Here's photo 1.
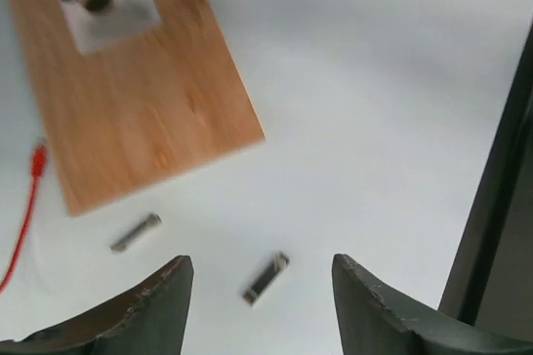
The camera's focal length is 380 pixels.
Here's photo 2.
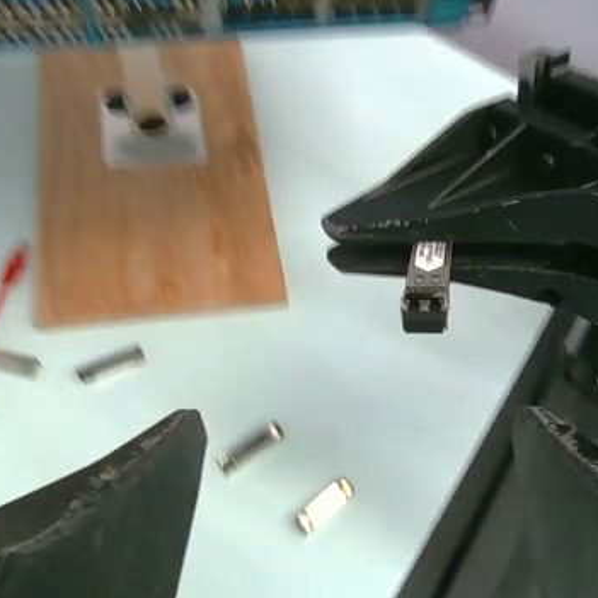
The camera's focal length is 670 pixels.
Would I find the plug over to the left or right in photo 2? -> right
